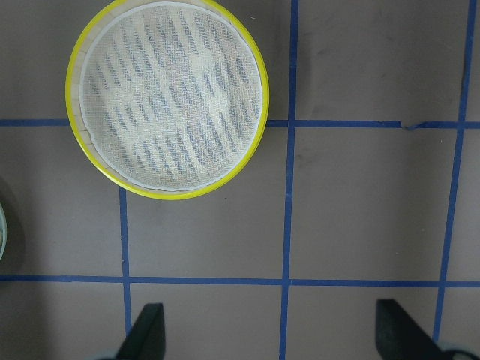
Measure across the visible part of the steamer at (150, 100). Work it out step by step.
Physical size ≈ 22.6 cm
Edges: (65, 100), (268, 100)
Size in pixels = 268 − 65 = 203 px
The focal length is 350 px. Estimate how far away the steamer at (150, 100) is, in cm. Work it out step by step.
Distance from the camera = focal length × physical size / size in pixels = 350 × 22.6 / 203 = 39.0 cm
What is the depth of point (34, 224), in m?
0.522
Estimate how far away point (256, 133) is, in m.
0.383
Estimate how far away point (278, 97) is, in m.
0.482
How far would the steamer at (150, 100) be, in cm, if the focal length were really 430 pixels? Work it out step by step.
Distance from the camera = focal length × physical size / size in pixels = 430 × 22.6 / 203 = 47.9 cm
